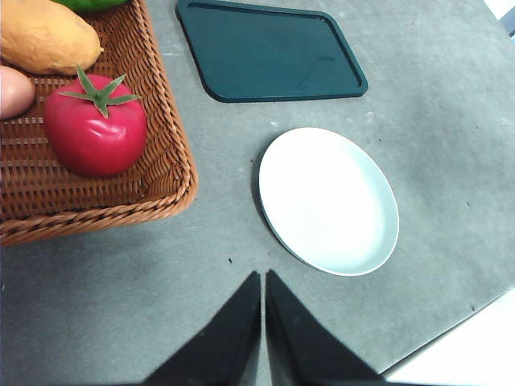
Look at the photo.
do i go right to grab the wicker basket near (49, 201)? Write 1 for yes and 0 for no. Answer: 0
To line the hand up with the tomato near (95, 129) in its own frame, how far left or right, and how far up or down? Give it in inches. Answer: To line the gripper up with the tomato near (95, 129) in its own frame, it should move 4.9 inches to the left and 0.8 inches up.
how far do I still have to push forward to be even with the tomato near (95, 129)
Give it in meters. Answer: 0.165 meters in the pointing direction.
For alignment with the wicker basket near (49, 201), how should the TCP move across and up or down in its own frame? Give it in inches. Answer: Move the gripper 7.0 inches to the left and 1.7 inches down.
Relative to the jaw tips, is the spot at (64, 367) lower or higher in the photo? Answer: The spot at (64, 367) is lower in the photo.
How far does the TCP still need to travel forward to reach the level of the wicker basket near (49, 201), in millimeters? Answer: The wicker basket near (49, 201) is 178 millimeters ahead.
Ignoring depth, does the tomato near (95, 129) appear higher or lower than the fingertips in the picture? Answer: In the picture, the tomato near (95, 129) appears higher than the fingertips.
